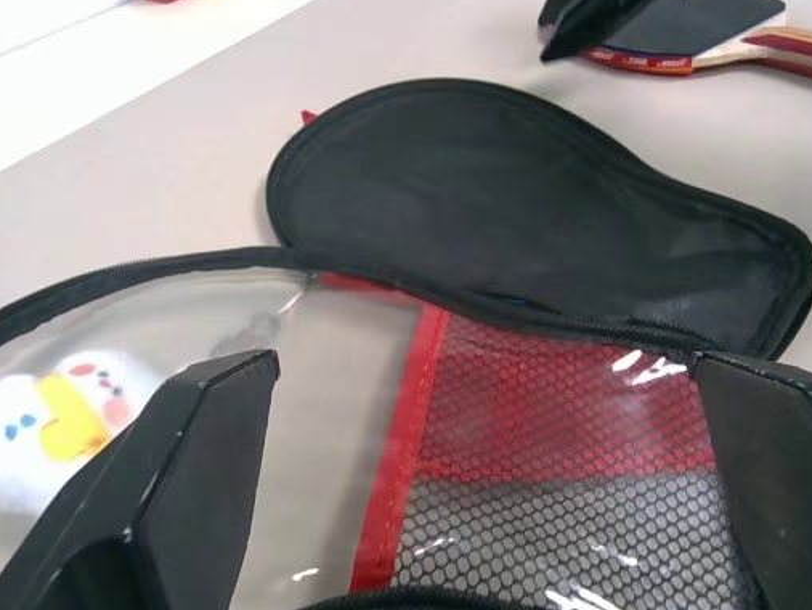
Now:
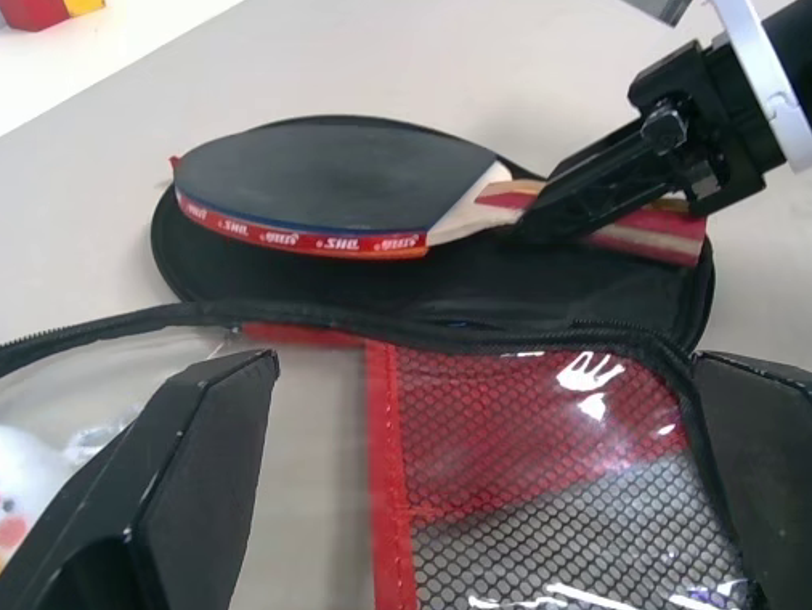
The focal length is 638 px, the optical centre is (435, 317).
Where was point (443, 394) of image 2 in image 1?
[482, 364]
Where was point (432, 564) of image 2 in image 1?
[424, 515]
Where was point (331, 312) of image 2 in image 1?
[399, 271]
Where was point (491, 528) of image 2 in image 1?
[492, 498]
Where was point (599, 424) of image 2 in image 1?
[633, 425]
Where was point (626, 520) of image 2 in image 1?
[634, 524]
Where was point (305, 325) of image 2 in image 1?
[374, 279]
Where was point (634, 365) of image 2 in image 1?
[688, 373]
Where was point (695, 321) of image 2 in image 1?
[772, 343]
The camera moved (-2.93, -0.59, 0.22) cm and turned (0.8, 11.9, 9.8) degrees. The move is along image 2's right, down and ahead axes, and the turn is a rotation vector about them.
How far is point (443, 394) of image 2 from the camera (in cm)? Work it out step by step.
In image 1: (482, 364)
Lens distortion: small
With the camera's turn undone = (482, 364) rotated by (-0.8, -11.9, -9.8) degrees = (358, 376)
Disparity in x = 358 - 443 = -85 px
Pixels from centre = 358 - 435 = -77 px
Depth = (focal length * move right - pixels from centre * move ahead) / disparity = (638 * (-2.93) - (-77) * 0.22) / (-85) = (-1869.34 - (-16.94)) / (-85) = -1852.4 / (-85) = 21.8 cm
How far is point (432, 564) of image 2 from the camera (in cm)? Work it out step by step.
In image 1: (424, 515)
Lens distortion: small
With the camera's turn undone = (424, 515) rotated by (-0.8, -11.9, -9.8) degrees = (325, 539)
Disparity in x = 325 - 432 = -107 px
Pixels from centre = 325 - 435 = -110 px
Depth = (focal length * move right - pixels from centre * move ahead) / disparity = (638 * (-2.93) - (-110) * 0.22) / (-107) = (-1869.34 - (-24.2)) / (-107) = -1845.14 / (-107) = 17.2 cm
